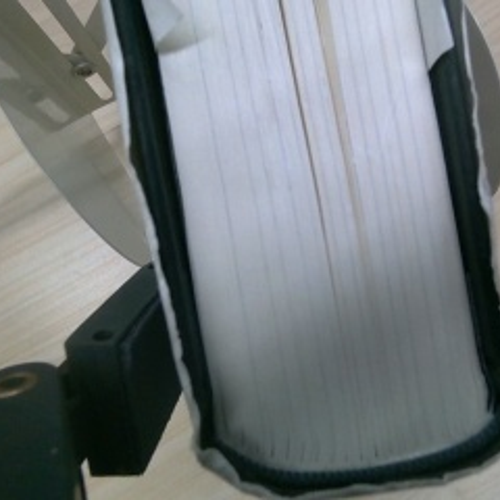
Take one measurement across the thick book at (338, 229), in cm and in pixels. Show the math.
True size ≈ 4.3 cm
Opposite edges: (153, 258), (490, 207)
Size in pixels = √((490 − 153)² + (258 − 207)²) = 341 px
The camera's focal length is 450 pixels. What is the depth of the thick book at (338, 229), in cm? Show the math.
Distance = focal length × true size / size in pixels = 450 × 4.3 / 341 = 5.7 cm
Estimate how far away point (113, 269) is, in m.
0.251
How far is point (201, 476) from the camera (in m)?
0.247
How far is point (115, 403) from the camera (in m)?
0.066
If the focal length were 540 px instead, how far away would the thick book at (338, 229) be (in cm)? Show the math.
Distance = focal length × true size / size in pixels = 540 × 4.3 / 341 = 6.8 cm
